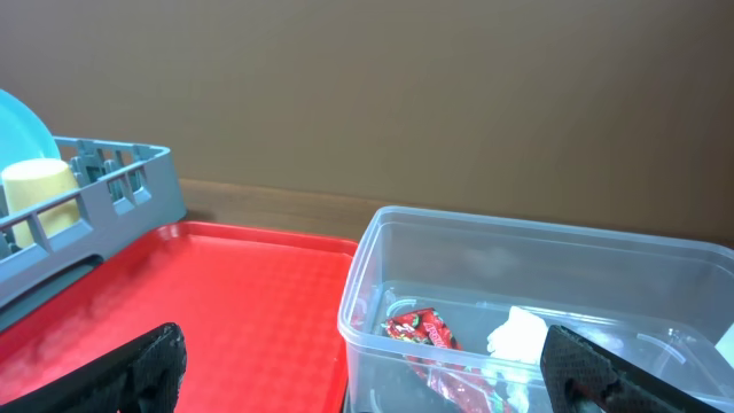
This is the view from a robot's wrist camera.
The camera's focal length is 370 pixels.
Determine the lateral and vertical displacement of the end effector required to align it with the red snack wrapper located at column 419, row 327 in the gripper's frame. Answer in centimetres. right 5.0 centimetres, then down 17.3 centimetres
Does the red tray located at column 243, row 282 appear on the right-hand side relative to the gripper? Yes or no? no
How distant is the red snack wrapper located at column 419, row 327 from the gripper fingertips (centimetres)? 26.4 centimetres
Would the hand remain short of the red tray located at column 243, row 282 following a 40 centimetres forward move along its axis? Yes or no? no
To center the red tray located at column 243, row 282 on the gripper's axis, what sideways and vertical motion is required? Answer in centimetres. left 13.5 centimetres, then down 17.8 centimetres
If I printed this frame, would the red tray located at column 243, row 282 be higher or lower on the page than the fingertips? higher
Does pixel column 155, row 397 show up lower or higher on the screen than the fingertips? lower
